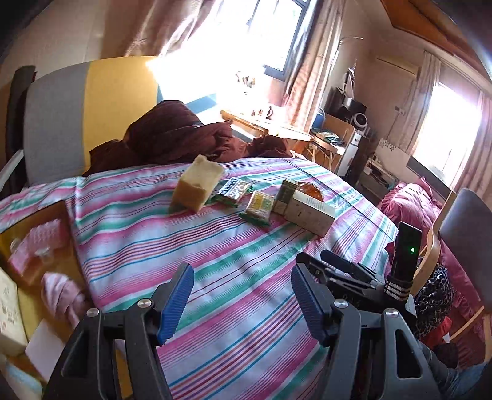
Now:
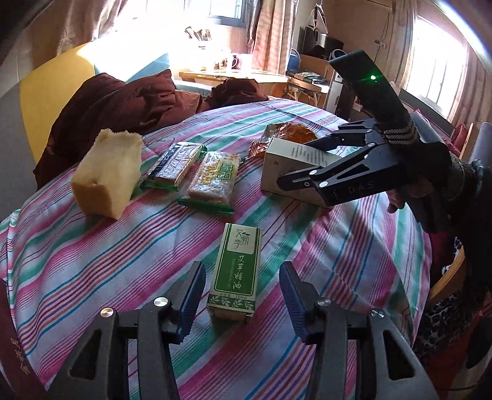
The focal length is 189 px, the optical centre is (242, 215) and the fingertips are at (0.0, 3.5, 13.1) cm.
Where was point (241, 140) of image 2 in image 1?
[273, 187]
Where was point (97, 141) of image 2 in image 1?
[197, 161]
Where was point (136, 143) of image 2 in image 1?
[221, 172]
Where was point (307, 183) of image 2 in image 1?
[311, 217]
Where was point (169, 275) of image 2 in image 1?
[232, 248]
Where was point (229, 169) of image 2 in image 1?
[268, 203]
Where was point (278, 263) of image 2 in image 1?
[290, 256]
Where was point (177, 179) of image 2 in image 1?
[237, 201]
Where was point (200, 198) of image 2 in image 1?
[252, 215]
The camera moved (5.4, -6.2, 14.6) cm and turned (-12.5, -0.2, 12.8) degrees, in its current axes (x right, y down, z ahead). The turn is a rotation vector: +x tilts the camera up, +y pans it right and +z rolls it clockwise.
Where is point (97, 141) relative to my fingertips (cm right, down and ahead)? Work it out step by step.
In image 1: (197, 161)
Lens distortion: too large to triangulate
Depth: about 15.5 cm
Right of the camera: about -16.2 cm
Down from the camera: about -8.3 cm
From the fingertips = (right, down, depth) - fingertips = (-16.2, -8.3, 15.5) - (0.0, 3.5, 13.1) = (-16.2, -11.8, 2.4) cm
Is that point where the fingertips would close? no
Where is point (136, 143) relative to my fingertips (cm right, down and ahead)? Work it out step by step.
In image 1: (221, 172)
Lens distortion: too large to triangulate
Depth: about 17.3 cm
Right of the camera: about -11.5 cm
Down from the camera: about -7.8 cm
From the fingertips = (right, down, depth) - fingertips = (-11.5, -7.8, 17.3) - (0.0, 3.5, 13.1) = (-11.5, -11.3, 4.2) cm
Is that point where the fingertips would close? no
